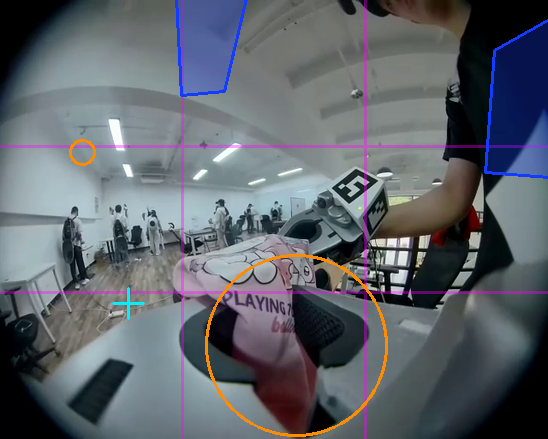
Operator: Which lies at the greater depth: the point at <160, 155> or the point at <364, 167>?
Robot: the point at <364, 167>
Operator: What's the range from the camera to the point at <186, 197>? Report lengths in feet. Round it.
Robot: 16 feet
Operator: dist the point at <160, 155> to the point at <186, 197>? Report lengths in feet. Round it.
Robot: 7 feet
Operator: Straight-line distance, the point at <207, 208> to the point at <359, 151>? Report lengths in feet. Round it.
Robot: 22 feet
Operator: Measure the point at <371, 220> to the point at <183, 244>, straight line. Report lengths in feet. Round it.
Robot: 12 feet
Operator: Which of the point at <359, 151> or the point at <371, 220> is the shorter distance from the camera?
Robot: the point at <371, 220>
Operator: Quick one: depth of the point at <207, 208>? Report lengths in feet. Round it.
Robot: 18 feet
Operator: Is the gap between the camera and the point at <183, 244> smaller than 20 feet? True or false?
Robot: true
